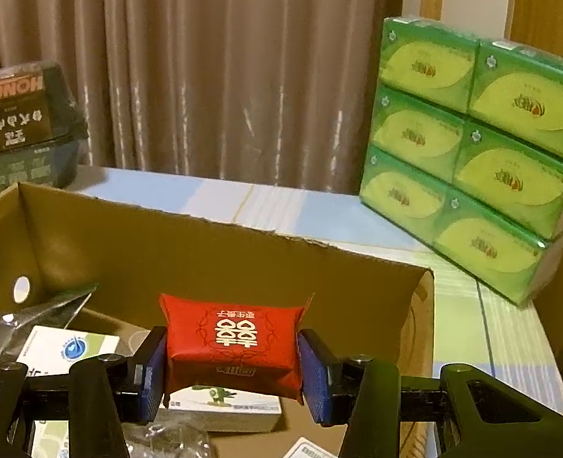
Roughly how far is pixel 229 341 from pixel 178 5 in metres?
1.325

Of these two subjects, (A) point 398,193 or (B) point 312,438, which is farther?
(A) point 398,193

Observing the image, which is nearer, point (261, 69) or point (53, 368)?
point (53, 368)

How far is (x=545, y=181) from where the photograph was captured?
371 millimetres

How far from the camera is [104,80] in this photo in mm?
1328

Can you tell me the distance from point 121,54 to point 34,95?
2.969 feet

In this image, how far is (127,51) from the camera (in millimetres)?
1278

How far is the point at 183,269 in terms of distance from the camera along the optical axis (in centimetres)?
32.0

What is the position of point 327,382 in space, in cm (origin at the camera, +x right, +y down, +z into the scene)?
(1.1, 3.4, 9.8)

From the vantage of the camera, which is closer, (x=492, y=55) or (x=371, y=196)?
(x=492, y=55)

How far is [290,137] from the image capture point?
1441 mm

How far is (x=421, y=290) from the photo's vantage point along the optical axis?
0.262 metres

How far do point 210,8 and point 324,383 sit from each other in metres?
1.369

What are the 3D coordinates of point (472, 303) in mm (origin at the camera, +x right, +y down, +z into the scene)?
(199, 75, 435)

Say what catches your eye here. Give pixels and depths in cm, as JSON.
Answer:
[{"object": "red tissue packet", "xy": [234, 342], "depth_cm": 12.8}]

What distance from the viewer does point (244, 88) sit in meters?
1.386

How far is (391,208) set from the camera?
0.545 m

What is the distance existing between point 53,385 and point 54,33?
4.923 feet
